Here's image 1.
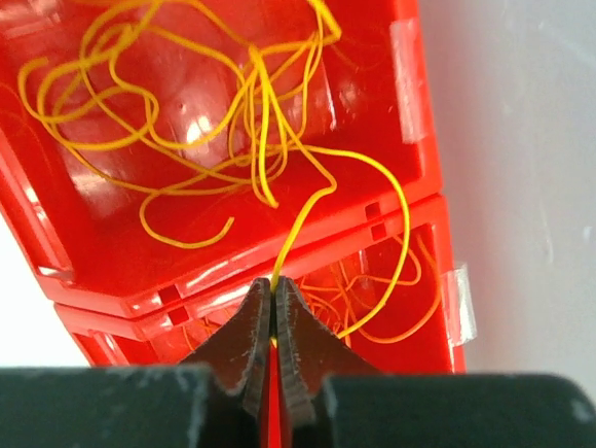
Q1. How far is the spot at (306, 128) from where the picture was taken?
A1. Around 234 mm.

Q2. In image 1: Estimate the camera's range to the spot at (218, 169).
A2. Around 231 mm.

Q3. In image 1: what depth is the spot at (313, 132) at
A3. Around 236 mm.

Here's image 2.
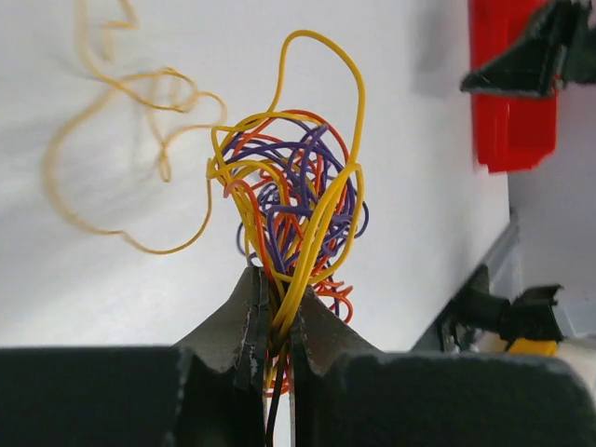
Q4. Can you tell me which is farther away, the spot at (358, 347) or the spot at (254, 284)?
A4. The spot at (254, 284).

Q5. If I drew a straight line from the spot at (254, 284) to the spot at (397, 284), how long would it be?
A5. Around 430 mm.

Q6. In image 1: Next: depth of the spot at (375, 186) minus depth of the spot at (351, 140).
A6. Around -34 mm.

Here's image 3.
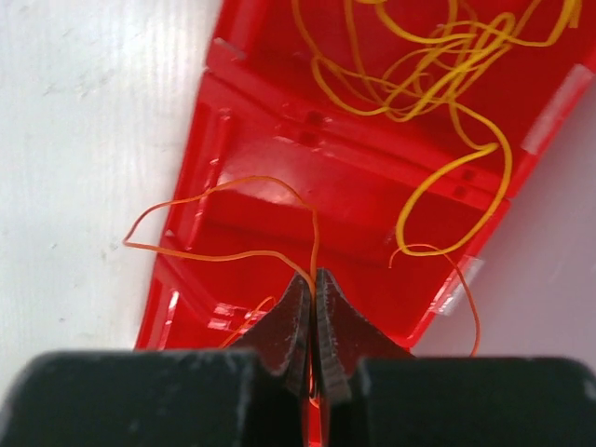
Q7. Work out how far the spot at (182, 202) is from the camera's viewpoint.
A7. Around 247 mm.

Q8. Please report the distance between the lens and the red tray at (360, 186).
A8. Around 288 mm.

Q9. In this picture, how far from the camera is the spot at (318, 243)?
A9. Around 306 mm.

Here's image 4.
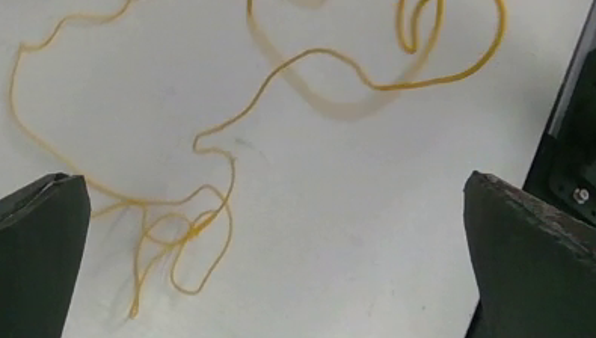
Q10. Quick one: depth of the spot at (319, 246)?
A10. Around 506 mm.

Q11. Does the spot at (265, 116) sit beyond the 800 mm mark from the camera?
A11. No.

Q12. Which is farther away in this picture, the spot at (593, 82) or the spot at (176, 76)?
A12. The spot at (593, 82).

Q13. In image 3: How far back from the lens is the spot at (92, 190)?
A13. Around 275 mm.

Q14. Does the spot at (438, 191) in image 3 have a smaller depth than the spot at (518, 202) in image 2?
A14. Yes.

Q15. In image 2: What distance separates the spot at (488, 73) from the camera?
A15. Around 458 mm.

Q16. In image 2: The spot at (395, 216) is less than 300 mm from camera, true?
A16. No.

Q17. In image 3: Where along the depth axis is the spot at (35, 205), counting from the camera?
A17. Around 277 mm.

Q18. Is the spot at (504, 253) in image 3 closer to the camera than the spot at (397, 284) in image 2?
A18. Yes.

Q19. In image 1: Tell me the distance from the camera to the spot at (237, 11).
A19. Around 205 mm.

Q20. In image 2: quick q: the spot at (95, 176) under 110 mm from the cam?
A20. No.

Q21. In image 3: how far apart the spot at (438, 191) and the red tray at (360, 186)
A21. Around 85 mm.

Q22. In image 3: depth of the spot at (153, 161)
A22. Around 269 mm.

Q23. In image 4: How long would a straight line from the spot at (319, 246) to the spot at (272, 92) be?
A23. Around 128 mm.

